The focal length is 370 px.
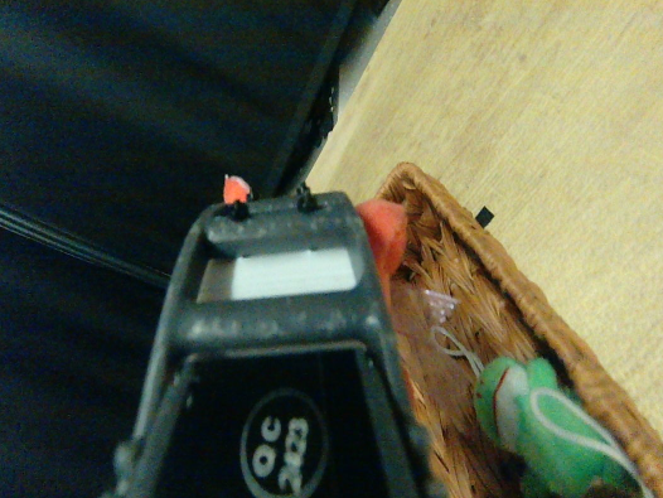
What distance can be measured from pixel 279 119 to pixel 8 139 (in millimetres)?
432

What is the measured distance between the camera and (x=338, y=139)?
2.064 feet

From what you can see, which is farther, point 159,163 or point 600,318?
point 159,163

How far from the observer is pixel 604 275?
22.9cm

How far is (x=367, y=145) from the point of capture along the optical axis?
529 millimetres

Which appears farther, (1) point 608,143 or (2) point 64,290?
(2) point 64,290

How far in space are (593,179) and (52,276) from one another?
0.738m

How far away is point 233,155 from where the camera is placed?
0.628 meters

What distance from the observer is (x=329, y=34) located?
0.607 m

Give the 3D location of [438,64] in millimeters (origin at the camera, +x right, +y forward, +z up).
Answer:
(125, 435, 217)

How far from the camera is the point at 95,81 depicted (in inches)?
19.29

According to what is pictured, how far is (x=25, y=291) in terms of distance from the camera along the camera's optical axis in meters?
0.556

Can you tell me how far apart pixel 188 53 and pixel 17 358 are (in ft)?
1.842

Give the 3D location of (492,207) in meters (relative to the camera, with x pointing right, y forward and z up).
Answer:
(0.125, 0.310, 0.033)

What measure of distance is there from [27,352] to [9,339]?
34 millimetres

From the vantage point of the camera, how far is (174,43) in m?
0.514
